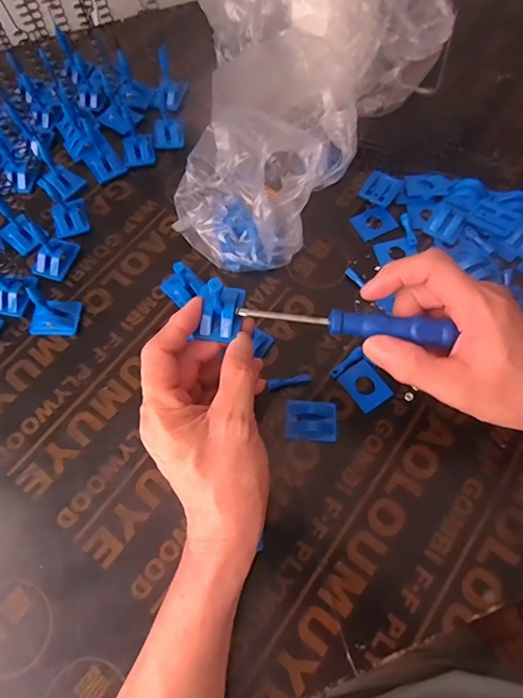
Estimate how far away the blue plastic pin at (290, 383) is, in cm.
40.5
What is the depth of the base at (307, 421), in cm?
39.0
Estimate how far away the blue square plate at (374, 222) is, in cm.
47.4
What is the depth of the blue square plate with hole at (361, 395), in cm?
40.1
